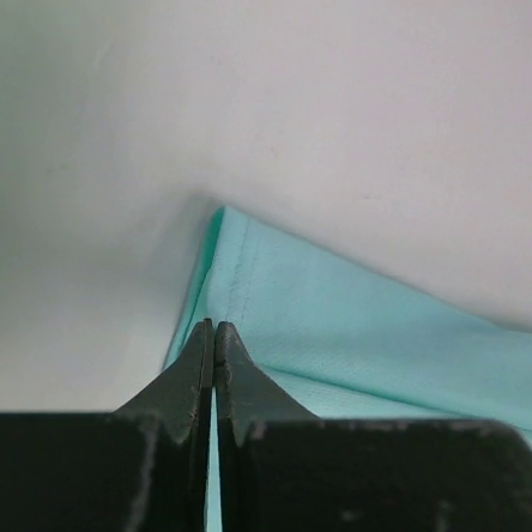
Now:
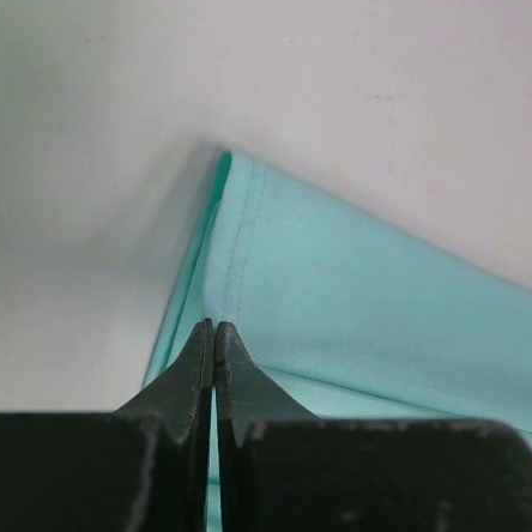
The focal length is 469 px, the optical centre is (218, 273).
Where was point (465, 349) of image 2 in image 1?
hidden
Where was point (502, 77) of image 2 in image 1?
[502, 163]
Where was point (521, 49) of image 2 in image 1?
[523, 132]
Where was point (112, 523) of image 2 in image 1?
on the gripper
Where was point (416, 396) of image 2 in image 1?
hidden
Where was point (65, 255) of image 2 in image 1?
[28, 395]
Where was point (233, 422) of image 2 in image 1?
on the gripper
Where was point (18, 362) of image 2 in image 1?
out of view
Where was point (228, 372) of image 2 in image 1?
on the gripper
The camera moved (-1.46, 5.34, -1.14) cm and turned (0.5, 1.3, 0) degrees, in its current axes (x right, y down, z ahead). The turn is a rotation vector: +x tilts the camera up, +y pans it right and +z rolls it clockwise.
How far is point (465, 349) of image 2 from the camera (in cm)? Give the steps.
In image 1: hidden, so can't triangulate
Depth ≈ 25.7 cm
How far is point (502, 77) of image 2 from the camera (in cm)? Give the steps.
In image 1: (502, 163)
Lens distortion: small
Without the rotation = (502, 163) rotated by (-0.5, -1.3, 0) degrees = (487, 169)
Parallax in y = 169 - 77 = 92 px
Pixels from centre = 169 - 273 = -104 px
Depth = (focal length × move down - pixels from centre × move ahead) / parallax = (469 × 5.34 - (-104) × (-1.14)) / 92 = (2504.46 - 118.56) / 92 = 2385.9 / 92 = 25.9 cm
